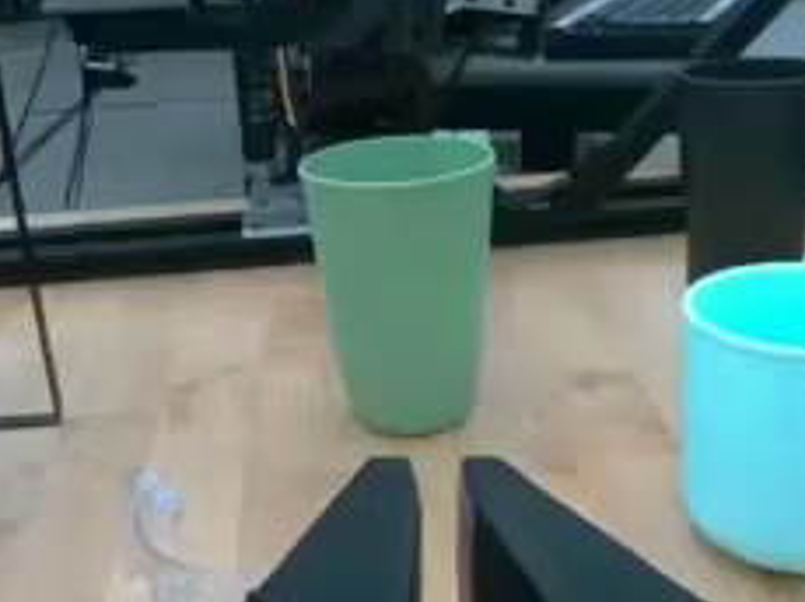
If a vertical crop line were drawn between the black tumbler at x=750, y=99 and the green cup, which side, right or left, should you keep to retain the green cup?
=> left
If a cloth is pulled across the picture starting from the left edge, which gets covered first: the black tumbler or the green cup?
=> the green cup
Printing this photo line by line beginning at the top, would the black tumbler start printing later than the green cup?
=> no
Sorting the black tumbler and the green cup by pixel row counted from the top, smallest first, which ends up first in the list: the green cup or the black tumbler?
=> the black tumbler
